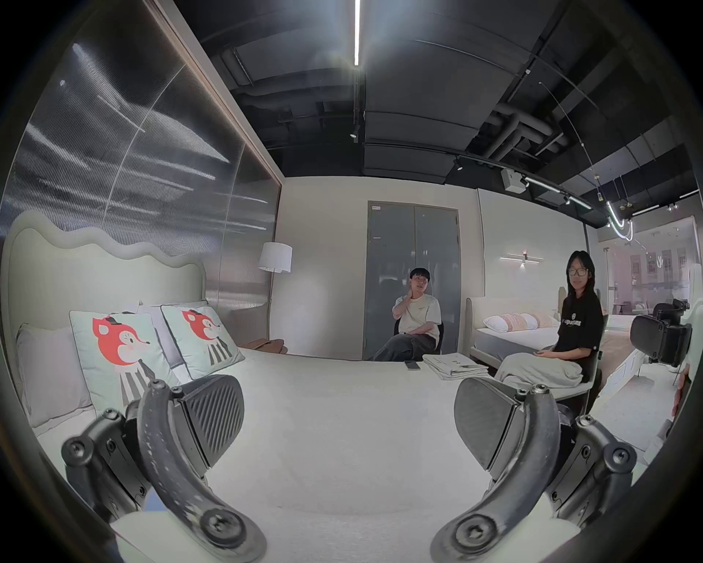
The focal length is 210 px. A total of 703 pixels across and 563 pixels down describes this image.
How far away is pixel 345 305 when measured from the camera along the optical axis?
9.442 ft

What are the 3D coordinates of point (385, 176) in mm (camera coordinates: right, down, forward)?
(523, -1642, 2961)

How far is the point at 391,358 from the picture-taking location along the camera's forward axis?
1458mm

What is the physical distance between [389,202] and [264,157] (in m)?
1.909

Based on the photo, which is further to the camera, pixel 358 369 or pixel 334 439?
pixel 358 369

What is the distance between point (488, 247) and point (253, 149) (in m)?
3.664

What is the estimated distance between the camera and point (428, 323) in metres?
1.763

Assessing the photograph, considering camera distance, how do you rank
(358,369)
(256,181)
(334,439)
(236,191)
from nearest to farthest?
(334,439)
(358,369)
(236,191)
(256,181)

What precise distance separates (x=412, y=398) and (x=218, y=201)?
6.840 feet

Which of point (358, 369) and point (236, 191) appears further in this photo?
point (236, 191)

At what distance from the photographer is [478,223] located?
114.76 inches

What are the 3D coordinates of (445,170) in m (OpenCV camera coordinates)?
(1.388, -1.655, 2.620)

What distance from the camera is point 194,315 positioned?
2.960ft

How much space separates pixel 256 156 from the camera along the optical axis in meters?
2.143

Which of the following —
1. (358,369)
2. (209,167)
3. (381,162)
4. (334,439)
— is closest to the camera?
(334,439)

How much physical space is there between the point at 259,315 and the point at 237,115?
2.380 meters

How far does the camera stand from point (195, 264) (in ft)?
4.189

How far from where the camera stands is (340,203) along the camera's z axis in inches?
117.82

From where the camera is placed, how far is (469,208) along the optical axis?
2.939 m

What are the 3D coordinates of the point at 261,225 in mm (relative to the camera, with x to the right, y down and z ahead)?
(-1208, -751, 2558)

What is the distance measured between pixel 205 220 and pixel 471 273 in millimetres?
3409

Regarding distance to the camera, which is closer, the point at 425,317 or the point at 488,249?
the point at 425,317

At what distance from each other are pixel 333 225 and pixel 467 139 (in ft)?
7.125
